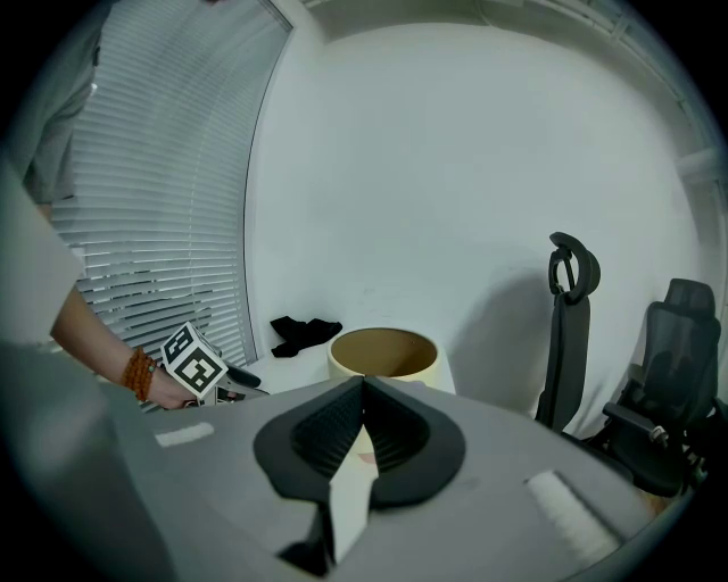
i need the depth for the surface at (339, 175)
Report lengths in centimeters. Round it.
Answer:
Approximately 63 centimeters.
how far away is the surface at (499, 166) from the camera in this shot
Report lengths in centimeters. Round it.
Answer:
I'd estimate 45 centimeters.
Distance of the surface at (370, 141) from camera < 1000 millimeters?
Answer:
Yes
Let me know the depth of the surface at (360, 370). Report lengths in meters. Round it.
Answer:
I'd estimate 0.35 meters.
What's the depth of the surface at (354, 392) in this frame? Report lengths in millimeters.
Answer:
Its depth is about 89 millimeters.
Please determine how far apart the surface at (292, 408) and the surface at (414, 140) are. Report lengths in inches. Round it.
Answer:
roughly 32 inches
